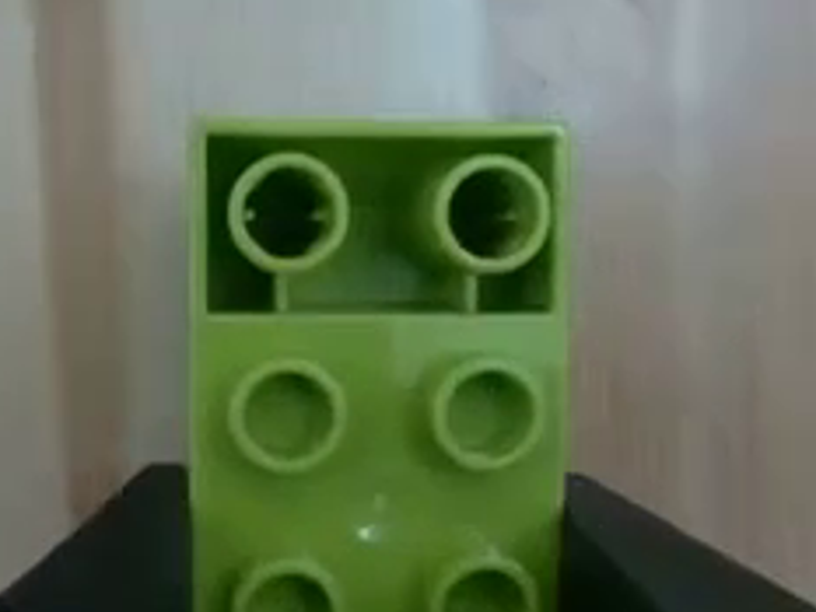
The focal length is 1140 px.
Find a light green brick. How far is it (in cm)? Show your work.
Position in the image: (376, 529)
Edge pixels: (190, 494), (562, 494)
Apparent span = 562 - 190 = 372 px
Actual span ≈ 3.1 cm
Depth = focal length · actual span / apparent span = 1140 · 3.1 / 372 = 9.5 cm
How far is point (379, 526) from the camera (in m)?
0.095
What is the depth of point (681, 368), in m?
0.118
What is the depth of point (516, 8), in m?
0.114
